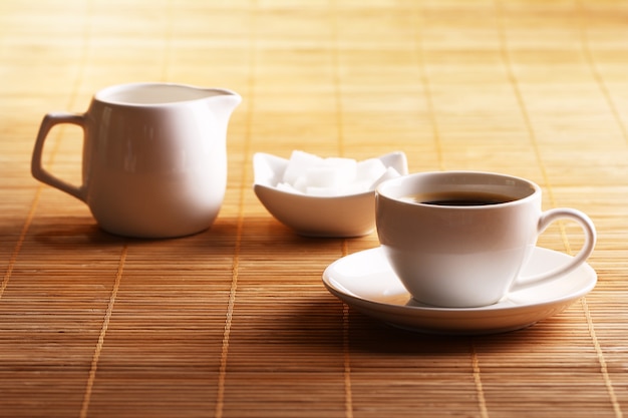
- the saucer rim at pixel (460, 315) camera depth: 79.9 cm
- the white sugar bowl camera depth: 100.0 cm
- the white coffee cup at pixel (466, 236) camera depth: 80.7 cm
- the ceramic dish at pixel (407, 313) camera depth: 80.2 cm
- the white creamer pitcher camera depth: 99.4 cm
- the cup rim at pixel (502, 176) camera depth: 85.4 cm
